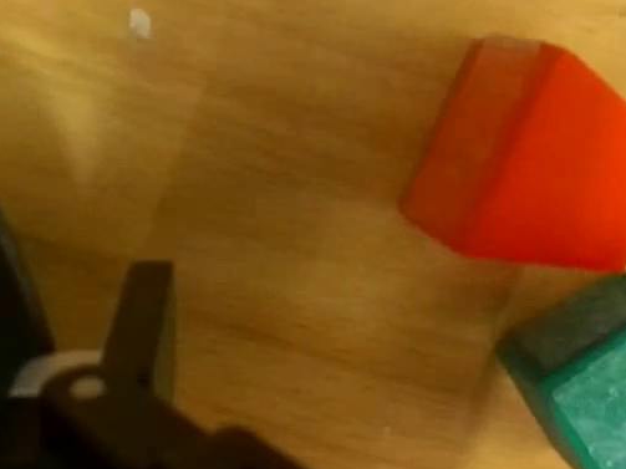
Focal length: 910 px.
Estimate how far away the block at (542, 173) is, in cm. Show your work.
True span ≈ 3.5 cm
Opposite edges: (504, 259), (590, 70)
Apparent span = √((590 - 504)² + (259 - 70)²) = 208 px
Depth = focal length × true span / apparent span = 910 × 3.5 / 208 = 15.3 cm
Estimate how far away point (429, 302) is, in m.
0.204
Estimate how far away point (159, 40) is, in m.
0.186
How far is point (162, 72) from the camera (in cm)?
18.7
